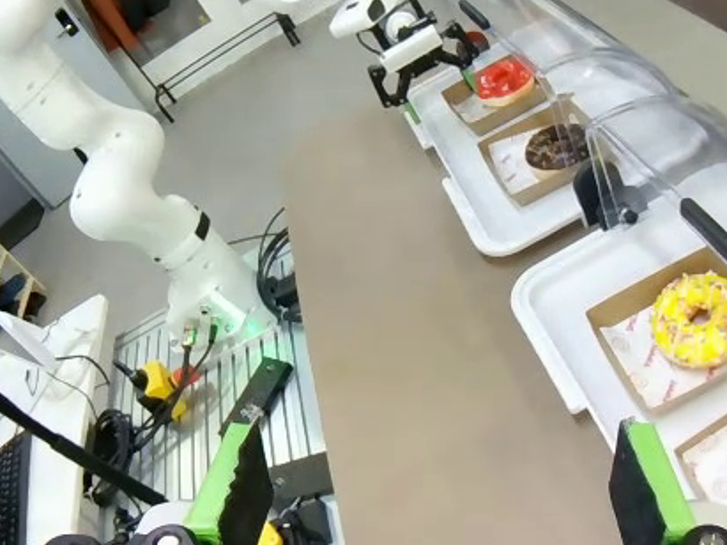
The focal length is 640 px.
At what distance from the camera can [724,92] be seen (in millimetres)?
1940

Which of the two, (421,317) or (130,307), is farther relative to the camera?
(130,307)

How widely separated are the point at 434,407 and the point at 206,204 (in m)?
2.621

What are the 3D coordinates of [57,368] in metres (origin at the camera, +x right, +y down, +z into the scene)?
(-0.615, 0.194, 1.181)

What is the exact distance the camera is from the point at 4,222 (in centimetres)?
420.8

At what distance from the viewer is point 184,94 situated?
435.2cm

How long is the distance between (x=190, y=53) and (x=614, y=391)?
4.193 metres

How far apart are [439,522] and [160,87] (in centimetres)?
411.3

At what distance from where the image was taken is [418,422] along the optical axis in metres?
0.647

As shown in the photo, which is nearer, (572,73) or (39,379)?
(572,73)

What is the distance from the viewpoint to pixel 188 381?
1.051 meters

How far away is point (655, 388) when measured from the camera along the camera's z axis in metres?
0.527

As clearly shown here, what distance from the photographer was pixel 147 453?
103.9 centimetres

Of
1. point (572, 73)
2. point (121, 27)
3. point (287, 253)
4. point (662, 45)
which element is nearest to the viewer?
point (572, 73)

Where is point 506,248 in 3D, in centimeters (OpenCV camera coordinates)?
(15.9, -2.6, 70.4)

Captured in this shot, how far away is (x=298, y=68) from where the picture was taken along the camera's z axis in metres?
3.685

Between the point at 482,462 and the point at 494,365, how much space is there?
0.109 meters

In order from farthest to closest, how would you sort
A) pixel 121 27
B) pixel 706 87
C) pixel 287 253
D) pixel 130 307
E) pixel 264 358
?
pixel 121 27, pixel 130 307, pixel 706 87, pixel 287 253, pixel 264 358

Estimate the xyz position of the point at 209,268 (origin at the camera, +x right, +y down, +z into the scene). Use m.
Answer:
(-0.258, -0.007, 1.054)

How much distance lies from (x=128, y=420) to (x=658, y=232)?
884 millimetres

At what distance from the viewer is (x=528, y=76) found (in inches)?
35.39

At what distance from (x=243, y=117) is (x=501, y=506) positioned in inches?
131.06

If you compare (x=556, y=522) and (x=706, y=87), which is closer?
(x=556, y=522)
